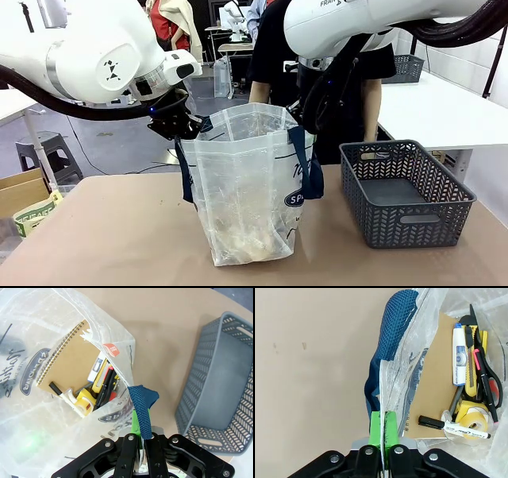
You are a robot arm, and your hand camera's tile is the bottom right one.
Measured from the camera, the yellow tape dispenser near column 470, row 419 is 347 millimetres away.
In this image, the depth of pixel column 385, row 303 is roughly 383 millimetres.
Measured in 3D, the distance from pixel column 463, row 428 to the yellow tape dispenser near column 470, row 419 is 22 millimetres.
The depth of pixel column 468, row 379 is 361 millimetres.
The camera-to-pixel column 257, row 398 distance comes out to 386 millimetres.
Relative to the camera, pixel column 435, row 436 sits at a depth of 344 millimetres.
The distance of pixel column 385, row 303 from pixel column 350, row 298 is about 64 millimetres.
